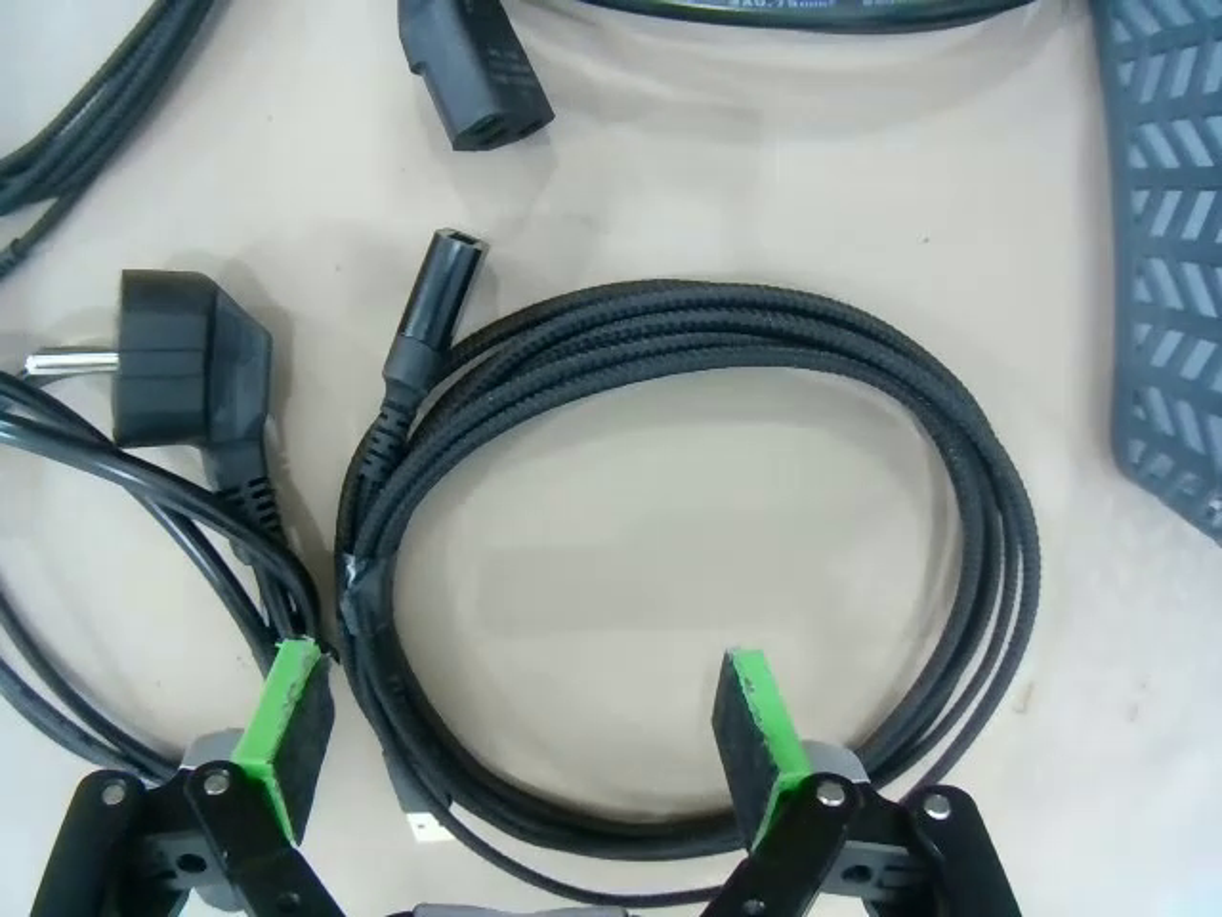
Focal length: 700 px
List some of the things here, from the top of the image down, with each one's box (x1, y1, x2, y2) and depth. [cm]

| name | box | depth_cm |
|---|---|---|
| gray plastic basket | [1092, 0, 1222, 543] | 12.3 |
| black power cord | [0, 0, 216, 281] | 11.3 |
| black power cord | [336, 231, 1041, 907] | 14.2 |
| black power cord | [0, 271, 321, 783] | 11.6 |

